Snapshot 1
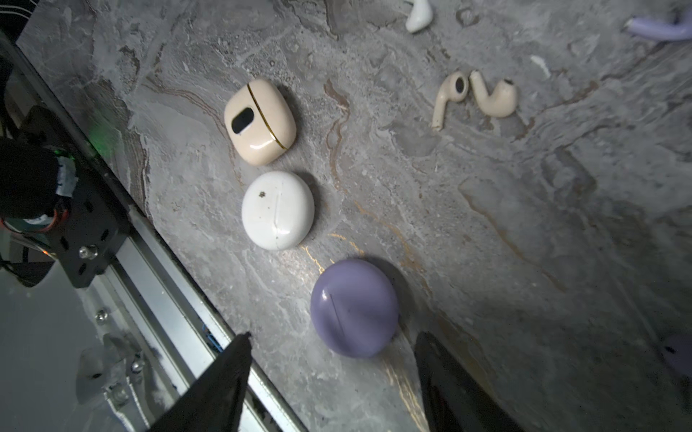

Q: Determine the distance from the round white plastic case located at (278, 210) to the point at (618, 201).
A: about 176 mm
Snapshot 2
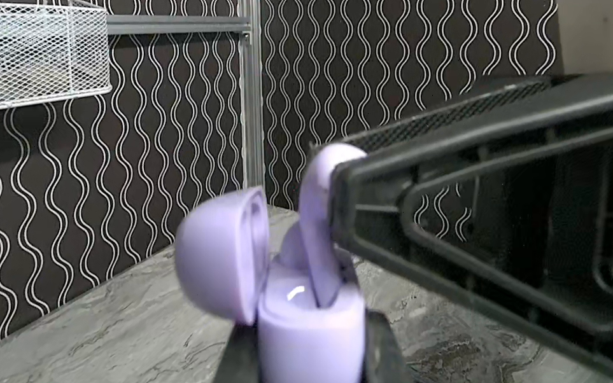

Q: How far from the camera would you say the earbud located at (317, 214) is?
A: about 90 mm
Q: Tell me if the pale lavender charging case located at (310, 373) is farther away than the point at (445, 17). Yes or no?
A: no
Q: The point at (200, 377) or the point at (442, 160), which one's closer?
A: the point at (442, 160)
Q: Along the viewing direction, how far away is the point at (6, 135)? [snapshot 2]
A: about 612 mm
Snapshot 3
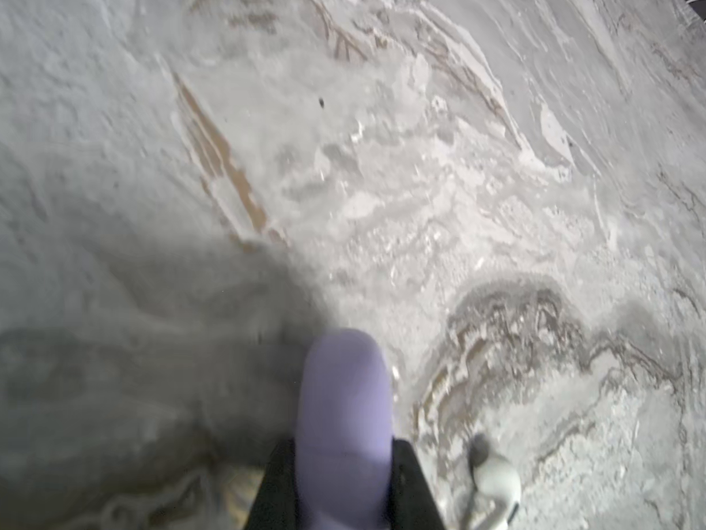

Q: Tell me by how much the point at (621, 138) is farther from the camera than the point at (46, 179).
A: about 167 mm
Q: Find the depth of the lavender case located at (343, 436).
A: about 77 mm
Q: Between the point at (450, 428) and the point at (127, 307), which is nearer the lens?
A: the point at (127, 307)
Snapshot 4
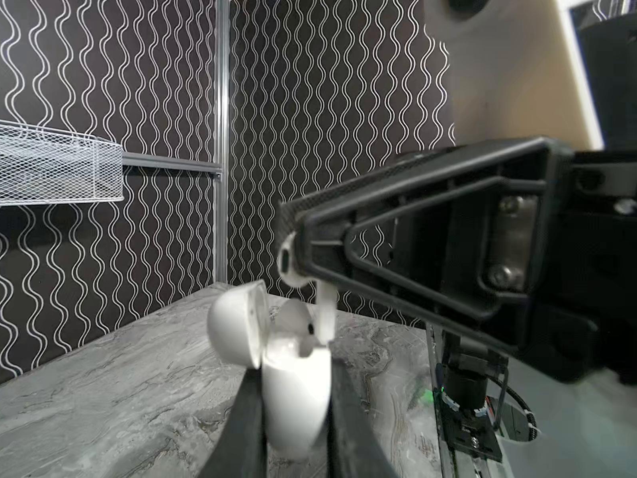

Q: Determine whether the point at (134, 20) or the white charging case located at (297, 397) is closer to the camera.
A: the white charging case located at (297, 397)
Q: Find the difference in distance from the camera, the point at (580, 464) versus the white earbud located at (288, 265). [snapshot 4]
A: about 352 mm
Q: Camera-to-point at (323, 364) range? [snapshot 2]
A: about 80 mm
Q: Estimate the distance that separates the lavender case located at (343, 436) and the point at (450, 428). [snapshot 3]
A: about 84 mm
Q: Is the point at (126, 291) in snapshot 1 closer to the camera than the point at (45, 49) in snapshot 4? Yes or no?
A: yes
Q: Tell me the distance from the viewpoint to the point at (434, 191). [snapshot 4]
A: about 85 mm
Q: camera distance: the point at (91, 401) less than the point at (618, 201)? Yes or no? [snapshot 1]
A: no
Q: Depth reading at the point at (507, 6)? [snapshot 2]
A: about 672 mm
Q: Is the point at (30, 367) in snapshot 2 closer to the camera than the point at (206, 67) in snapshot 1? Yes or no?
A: no
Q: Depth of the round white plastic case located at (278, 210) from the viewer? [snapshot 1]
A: about 148 mm
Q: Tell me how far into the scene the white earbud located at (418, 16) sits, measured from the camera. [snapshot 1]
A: about 148 mm
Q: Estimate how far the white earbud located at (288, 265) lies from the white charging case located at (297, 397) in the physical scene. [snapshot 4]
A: about 33 mm
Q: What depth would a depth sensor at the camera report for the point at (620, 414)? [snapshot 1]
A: about 109 mm
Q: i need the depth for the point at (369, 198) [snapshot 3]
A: about 141 mm
